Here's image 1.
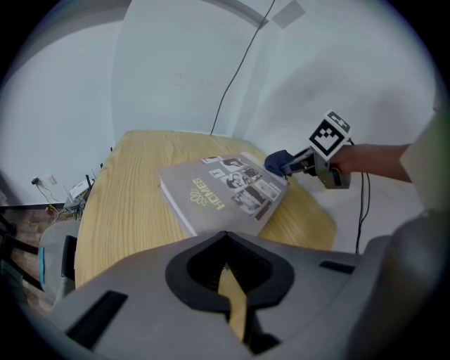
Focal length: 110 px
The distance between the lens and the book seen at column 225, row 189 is 175 mm.
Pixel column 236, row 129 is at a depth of 634 mm.
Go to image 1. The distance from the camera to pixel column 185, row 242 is 79 mm.
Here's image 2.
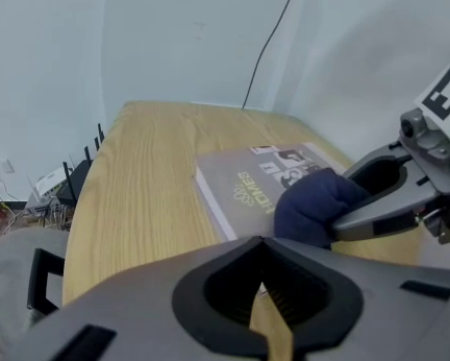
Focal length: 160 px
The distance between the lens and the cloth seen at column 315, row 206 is 122 mm.
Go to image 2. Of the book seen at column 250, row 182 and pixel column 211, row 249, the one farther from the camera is the book seen at column 250, row 182.
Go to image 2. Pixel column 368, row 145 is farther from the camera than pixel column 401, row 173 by 258 mm.
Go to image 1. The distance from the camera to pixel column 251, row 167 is 270 mm.
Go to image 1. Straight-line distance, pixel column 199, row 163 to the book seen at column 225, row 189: 78 mm.
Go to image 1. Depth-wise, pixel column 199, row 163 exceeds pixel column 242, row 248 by 130 mm.
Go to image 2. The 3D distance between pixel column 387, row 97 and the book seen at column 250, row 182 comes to 471 mm.
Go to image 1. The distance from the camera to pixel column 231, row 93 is 523 mm.
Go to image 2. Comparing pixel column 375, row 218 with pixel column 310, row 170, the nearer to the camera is pixel column 375, row 218.
